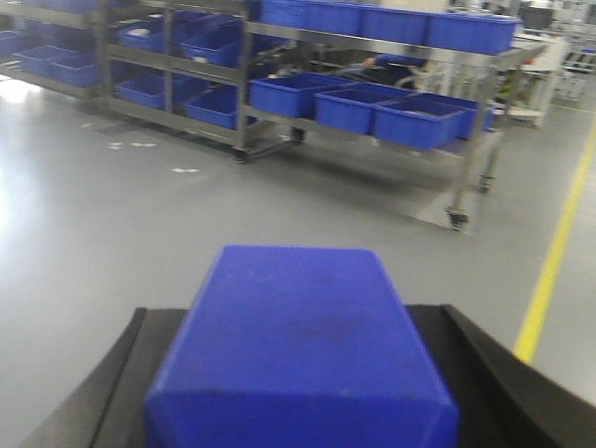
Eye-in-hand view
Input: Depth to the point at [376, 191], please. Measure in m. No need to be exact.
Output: 2.88
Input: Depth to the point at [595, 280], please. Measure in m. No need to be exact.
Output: 2.14
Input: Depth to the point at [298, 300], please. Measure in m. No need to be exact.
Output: 0.10
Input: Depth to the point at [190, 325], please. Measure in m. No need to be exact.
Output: 0.09
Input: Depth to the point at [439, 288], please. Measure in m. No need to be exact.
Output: 2.01
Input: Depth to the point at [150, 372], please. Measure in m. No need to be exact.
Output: 0.09
